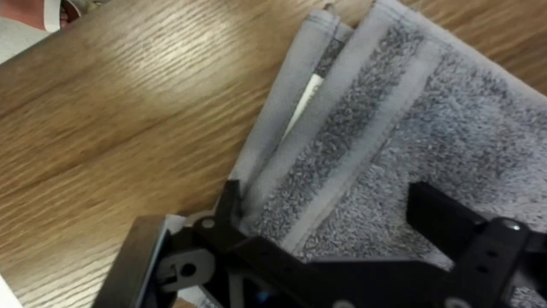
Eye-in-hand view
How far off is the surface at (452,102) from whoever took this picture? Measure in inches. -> 5.5 in
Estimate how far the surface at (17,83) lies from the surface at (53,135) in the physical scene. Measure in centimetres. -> 2.8 cm
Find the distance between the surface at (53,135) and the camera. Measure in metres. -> 0.152 m
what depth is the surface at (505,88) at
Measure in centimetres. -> 13.8 cm
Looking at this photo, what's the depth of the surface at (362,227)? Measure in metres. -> 0.153 m
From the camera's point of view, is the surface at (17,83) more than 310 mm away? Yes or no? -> no
